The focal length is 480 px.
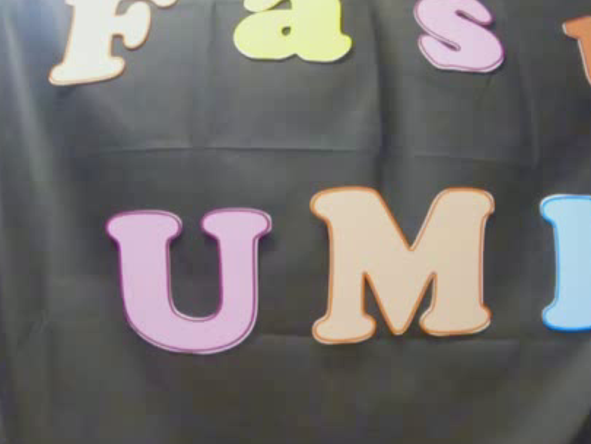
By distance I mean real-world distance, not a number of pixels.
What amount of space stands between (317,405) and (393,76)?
2.415ft

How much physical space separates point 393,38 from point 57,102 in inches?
27.46

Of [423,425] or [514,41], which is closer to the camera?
[423,425]

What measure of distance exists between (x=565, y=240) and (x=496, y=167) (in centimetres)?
21.8

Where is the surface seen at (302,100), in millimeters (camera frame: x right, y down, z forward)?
(19, -267, 889)

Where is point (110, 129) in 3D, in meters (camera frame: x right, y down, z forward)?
(-0.349, -0.218, 0.870)

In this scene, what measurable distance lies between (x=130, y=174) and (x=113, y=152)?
65 millimetres

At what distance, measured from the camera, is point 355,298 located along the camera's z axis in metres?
0.84

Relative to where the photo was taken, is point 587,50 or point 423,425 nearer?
point 423,425

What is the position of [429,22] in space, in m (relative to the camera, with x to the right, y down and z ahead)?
(0.296, -0.498, 0.921)

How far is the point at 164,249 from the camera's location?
2.767ft

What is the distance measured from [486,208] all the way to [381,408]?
47.5 cm

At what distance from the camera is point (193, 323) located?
82.8 centimetres

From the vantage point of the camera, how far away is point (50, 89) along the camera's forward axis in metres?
0.89

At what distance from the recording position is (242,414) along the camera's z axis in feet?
2.66

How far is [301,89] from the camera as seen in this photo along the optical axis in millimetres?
892

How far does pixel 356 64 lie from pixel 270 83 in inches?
6.94

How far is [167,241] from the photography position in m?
0.84

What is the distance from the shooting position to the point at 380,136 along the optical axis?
883 millimetres

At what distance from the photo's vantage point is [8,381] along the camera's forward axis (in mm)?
770
